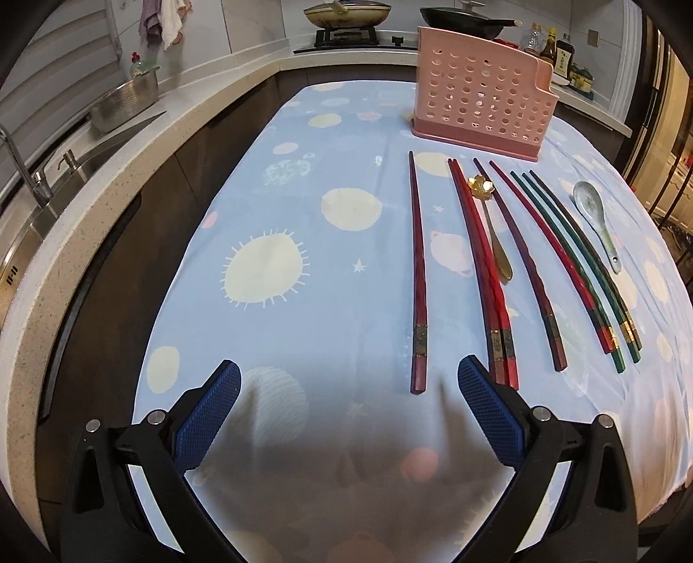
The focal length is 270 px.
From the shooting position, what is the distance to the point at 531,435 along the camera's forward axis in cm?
5.6

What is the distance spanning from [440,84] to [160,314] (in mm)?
355

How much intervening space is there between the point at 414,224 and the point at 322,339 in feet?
0.369

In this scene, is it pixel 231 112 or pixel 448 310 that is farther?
pixel 231 112

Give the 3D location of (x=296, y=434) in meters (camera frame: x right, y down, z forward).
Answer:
(-0.027, 0.080, 0.122)

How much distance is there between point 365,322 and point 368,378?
0.034 meters

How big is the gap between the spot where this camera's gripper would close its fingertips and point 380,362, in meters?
0.025

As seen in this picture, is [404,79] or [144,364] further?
[404,79]

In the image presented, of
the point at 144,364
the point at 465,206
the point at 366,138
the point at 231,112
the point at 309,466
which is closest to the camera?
the point at 309,466

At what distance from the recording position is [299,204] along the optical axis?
0.220 metres

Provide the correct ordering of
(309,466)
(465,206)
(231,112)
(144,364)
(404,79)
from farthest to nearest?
(404,79) → (231,112) → (465,206) → (144,364) → (309,466)

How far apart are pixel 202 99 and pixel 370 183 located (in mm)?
364

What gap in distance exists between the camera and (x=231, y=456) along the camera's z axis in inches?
4.45

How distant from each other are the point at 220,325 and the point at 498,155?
352mm

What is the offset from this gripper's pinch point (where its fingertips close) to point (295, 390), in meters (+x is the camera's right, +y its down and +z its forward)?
(-0.028, 0.025, 0.005)

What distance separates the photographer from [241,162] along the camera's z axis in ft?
0.908

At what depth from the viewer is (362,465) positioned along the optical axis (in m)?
0.111

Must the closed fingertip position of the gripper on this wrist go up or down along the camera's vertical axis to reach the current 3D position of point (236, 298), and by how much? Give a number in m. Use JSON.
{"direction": "up", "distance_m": 0.023}

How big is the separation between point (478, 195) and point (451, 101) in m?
0.130

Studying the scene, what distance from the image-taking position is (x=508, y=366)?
13.1cm

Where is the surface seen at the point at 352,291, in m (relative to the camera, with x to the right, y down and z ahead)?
(0.003, 0.006, 0.170)

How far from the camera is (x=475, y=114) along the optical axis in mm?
247

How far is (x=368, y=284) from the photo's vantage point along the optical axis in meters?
0.172

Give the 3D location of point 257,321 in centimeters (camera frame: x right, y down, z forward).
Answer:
(-5.7, 2.6, 16.0)

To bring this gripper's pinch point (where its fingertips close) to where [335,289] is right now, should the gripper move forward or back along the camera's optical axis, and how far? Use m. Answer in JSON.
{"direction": "forward", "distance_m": 0.041}

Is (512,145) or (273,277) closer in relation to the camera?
(273,277)

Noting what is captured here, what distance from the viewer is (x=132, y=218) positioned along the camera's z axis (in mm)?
246
